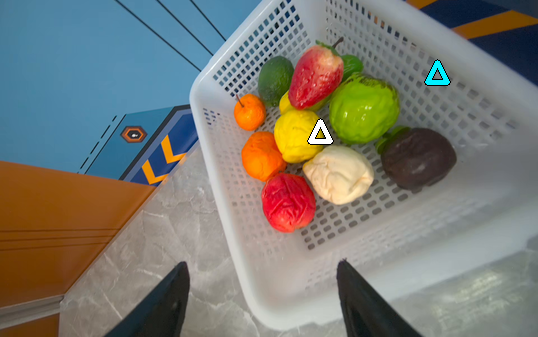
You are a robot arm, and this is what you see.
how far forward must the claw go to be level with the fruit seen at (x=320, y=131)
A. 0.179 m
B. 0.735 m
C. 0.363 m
A
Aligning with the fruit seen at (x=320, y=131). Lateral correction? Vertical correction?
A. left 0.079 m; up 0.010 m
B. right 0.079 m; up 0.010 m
B
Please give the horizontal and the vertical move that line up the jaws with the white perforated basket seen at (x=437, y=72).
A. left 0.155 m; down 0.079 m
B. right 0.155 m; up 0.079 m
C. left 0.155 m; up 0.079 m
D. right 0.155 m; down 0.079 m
B
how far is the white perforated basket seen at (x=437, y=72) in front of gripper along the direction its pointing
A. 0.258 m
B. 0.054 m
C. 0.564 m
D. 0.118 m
D
